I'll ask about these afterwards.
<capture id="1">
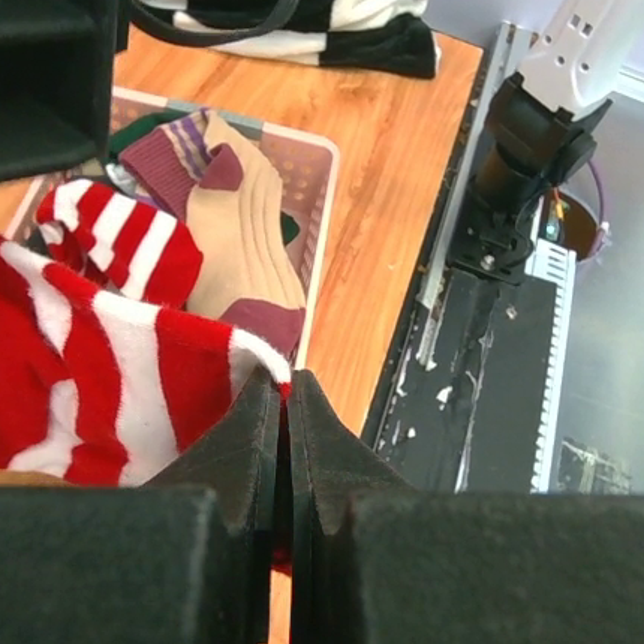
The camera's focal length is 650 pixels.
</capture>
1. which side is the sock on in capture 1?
left
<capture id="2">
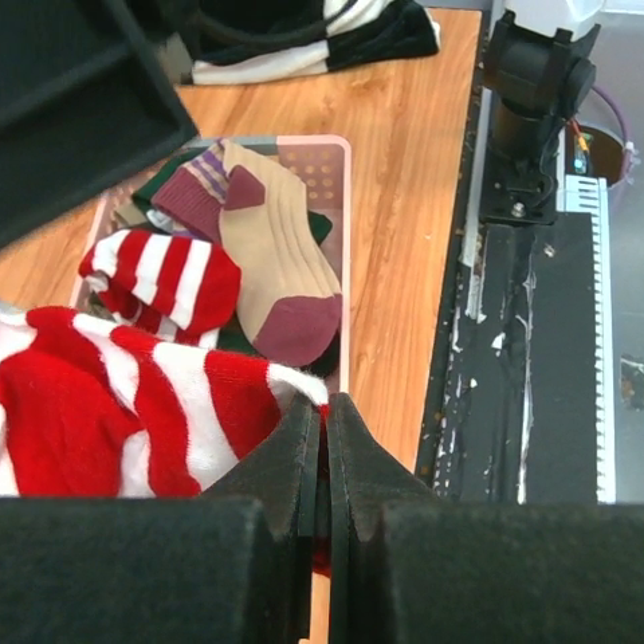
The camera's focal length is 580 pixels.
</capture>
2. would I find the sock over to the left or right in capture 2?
left
